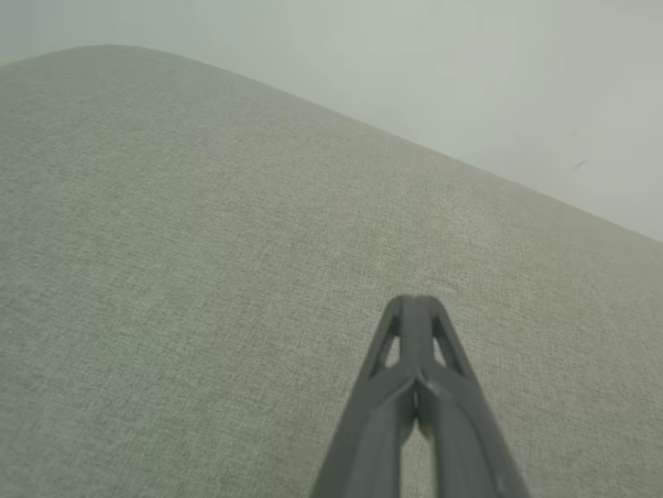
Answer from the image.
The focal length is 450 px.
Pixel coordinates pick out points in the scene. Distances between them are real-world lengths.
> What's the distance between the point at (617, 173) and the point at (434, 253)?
The distance is about 48.0 centimetres.
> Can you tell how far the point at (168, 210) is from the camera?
It's roughly 25.8 centimetres from the lens.
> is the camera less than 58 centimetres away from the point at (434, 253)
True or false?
true
